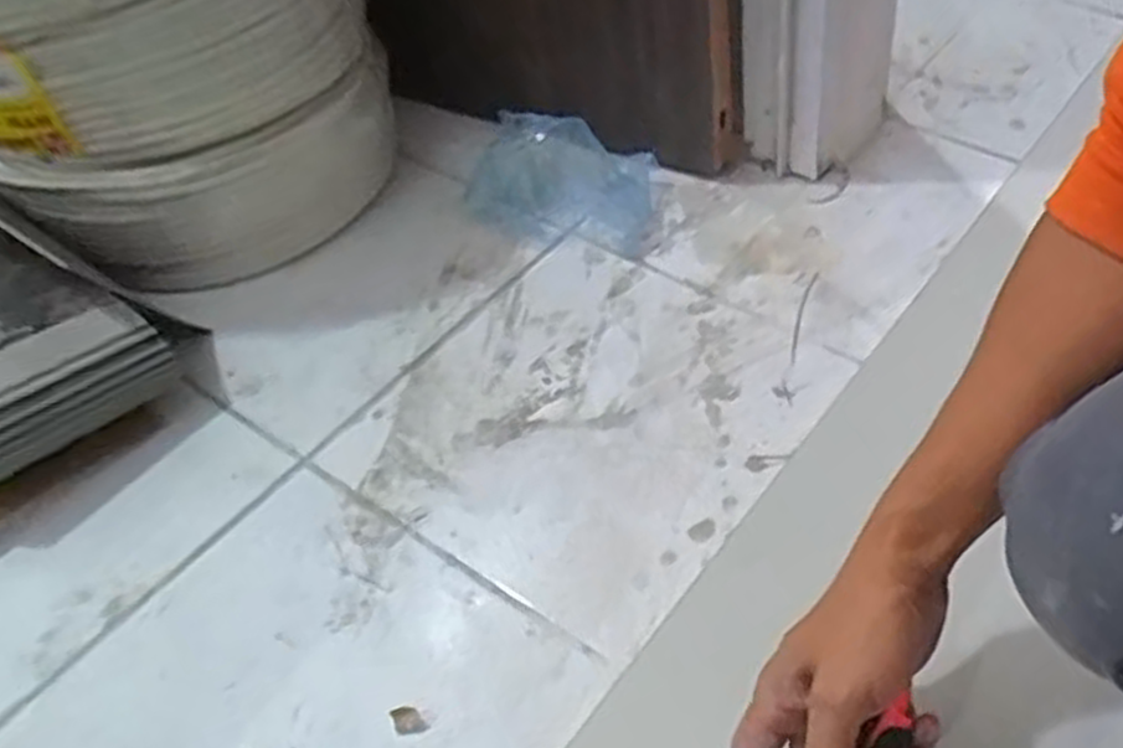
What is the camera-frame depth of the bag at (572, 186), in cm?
85.6
